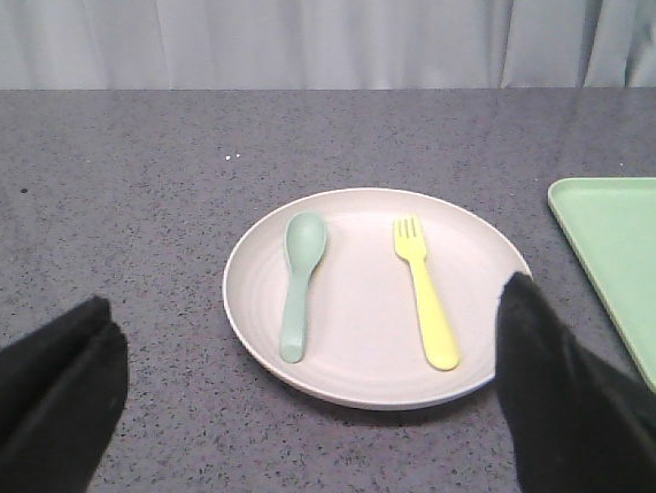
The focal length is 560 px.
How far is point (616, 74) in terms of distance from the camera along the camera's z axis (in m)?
0.743

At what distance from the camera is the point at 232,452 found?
340 millimetres

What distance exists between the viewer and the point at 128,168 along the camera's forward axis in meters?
0.597

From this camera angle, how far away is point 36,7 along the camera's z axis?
27.23 inches

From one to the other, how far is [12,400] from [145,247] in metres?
0.436

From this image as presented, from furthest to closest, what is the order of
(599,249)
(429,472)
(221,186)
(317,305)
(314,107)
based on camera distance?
(314,107), (221,186), (599,249), (317,305), (429,472)

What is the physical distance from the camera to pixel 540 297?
9.9 centimetres

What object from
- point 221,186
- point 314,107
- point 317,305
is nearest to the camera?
point 317,305

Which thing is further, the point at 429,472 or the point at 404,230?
the point at 404,230

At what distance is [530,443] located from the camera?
9.4 centimetres

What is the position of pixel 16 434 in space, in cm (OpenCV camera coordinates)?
(-4.0, 2.4, 7.4)

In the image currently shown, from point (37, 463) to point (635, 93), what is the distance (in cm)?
81.7

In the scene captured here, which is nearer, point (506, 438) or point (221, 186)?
point (506, 438)

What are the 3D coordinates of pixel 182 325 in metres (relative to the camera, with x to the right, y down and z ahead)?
(-0.108, 0.058, 0.421)

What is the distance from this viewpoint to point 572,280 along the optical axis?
453mm

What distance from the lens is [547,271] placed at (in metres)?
0.461

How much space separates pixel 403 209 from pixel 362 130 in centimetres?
19.5

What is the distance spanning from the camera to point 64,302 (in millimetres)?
440

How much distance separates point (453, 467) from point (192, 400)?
165mm

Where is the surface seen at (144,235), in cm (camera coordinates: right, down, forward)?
(-16.5, -1.0, 50.7)

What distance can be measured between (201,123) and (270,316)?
34.8cm

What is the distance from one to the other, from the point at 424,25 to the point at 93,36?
0.422 m

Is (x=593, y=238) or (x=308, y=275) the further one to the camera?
(x=593, y=238)
